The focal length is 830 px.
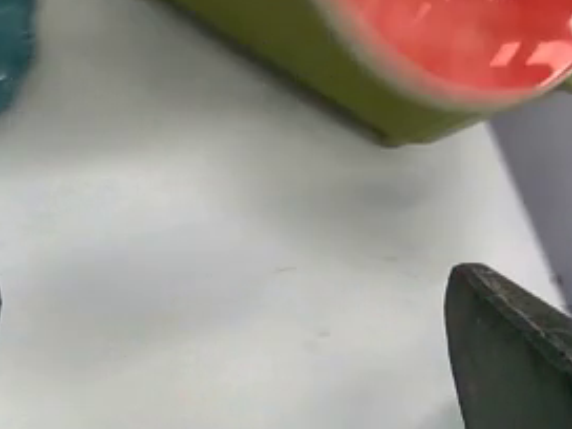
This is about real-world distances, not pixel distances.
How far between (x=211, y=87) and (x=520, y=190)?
428 mm

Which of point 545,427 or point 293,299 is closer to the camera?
point 545,427

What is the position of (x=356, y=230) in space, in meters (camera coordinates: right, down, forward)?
(0.053, 0.012, 0.629)

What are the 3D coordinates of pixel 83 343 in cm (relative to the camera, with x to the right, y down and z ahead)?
(-10.9, 6.9, 44.2)

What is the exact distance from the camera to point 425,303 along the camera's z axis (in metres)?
0.655

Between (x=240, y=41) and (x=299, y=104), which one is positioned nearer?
(x=240, y=41)

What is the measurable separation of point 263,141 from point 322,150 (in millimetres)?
61

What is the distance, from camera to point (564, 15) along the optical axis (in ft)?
1.168

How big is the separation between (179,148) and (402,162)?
235 mm

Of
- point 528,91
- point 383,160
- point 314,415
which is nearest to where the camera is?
point 528,91

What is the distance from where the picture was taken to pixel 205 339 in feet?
1.635

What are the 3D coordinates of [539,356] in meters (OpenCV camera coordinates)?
(0.031, 0.017, 0.103)

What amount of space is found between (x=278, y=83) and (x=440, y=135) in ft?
0.465

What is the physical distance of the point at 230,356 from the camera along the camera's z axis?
50.7 cm

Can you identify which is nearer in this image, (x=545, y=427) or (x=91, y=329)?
(x=545, y=427)

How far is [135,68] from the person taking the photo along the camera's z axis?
535 mm

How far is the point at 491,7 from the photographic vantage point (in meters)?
0.338

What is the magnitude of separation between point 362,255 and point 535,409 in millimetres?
520

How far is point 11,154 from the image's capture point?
1.478ft

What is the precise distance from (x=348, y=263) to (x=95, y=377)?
0.230m

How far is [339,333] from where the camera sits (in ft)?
1.902

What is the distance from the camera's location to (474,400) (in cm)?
13.3

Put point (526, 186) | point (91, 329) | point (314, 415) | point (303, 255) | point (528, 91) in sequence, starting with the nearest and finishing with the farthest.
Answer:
point (528, 91)
point (91, 329)
point (314, 415)
point (303, 255)
point (526, 186)
